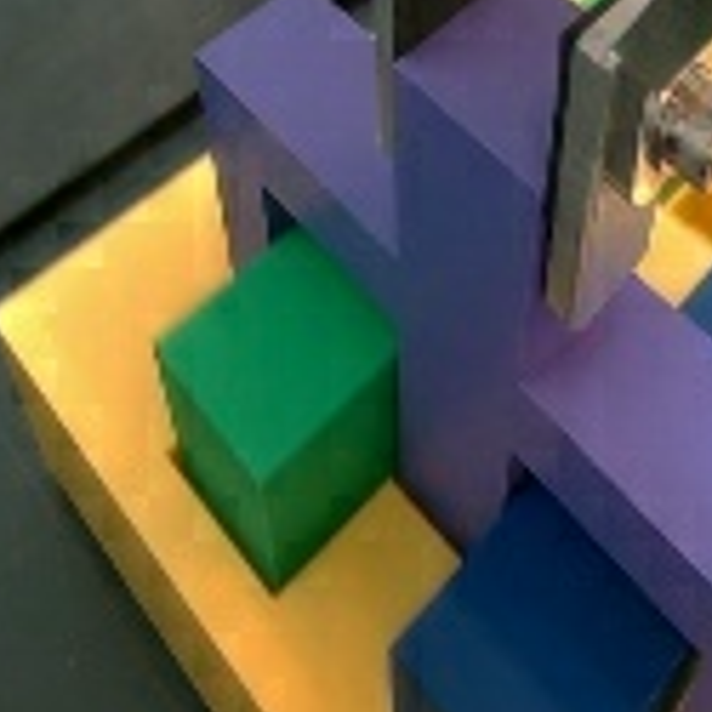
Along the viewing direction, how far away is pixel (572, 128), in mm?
113 mm
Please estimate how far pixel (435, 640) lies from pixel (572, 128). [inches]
2.8 in
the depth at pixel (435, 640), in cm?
15.1 cm
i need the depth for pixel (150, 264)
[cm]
24.3 cm
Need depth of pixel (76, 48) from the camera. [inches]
13.1 in
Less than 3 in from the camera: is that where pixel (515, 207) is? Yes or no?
No
